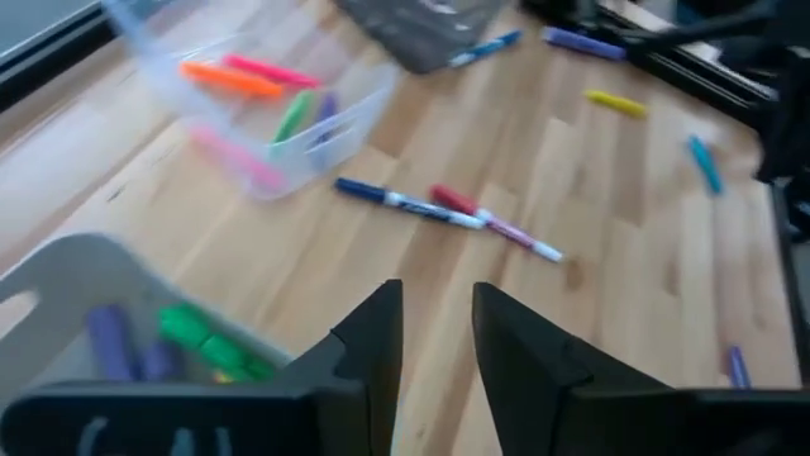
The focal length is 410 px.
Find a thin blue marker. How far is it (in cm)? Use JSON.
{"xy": [375, 194], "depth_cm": 35.4}
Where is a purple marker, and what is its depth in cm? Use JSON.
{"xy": [558, 37], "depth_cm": 56.1}
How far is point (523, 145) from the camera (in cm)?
45.0
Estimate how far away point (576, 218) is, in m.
0.42
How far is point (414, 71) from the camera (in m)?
0.45
